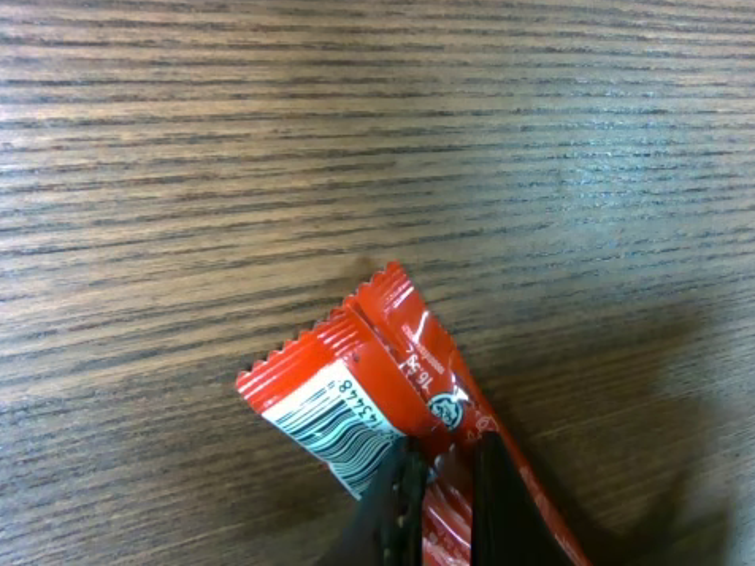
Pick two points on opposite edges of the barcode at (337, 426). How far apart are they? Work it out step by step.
Physical size ≈ 1.4 cm
Edges: (314, 452), (366, 394)
Size in the image = √((366 - 314)² + (452 - 394)²) = 78 px
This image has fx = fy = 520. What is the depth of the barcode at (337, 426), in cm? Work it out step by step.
Distance = focal length · physical size / size in the image = 520 · 1.4 / 78 = 9.3 cm
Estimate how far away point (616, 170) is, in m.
0.107
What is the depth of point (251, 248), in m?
0.081
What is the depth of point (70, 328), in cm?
7.4
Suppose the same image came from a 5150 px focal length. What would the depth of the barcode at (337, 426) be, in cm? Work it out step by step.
Distance = focal length · physical size / size in the image = 5150 · 1.4 / 78 = 92.4 cm
